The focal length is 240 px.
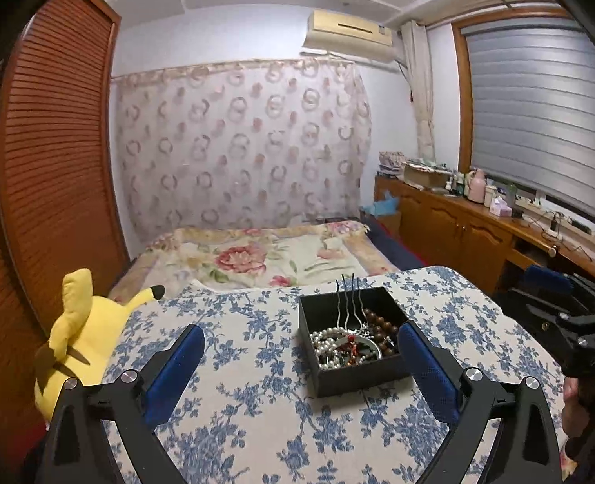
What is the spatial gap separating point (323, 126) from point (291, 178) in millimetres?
563

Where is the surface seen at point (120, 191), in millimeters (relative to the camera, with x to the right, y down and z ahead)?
(-1580, -472, 1695)

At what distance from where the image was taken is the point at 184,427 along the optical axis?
0.181 m

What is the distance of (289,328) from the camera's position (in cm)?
34.1

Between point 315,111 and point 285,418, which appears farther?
point 315,111

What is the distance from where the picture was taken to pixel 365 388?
0.236 m

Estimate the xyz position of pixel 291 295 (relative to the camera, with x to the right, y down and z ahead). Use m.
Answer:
(-0.011, 0.094, 0.414)

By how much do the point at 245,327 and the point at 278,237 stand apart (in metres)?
1.067

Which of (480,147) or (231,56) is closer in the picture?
(480,147)

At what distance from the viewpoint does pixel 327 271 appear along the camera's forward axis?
3.459 ft

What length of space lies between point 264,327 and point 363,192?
2.189 metres

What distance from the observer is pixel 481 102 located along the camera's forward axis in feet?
4.218

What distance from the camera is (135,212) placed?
184.5 cm

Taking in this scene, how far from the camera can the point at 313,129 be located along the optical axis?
6.513ft

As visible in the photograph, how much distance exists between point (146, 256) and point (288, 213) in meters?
1.379

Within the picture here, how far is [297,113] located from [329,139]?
0.377 metres

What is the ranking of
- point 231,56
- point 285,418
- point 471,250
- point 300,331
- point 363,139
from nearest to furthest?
point 285,418, point 300,331, point 471,250, point 231,56, point 363,139

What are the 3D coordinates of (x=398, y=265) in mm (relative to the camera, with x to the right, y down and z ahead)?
(480, 109, 1074)

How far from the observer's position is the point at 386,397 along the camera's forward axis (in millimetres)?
221

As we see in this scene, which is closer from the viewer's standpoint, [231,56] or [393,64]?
[231,56]

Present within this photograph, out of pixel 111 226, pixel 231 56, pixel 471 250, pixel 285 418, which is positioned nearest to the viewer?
pixel 285 418

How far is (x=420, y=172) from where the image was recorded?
5.449ft

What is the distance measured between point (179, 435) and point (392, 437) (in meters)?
0.225
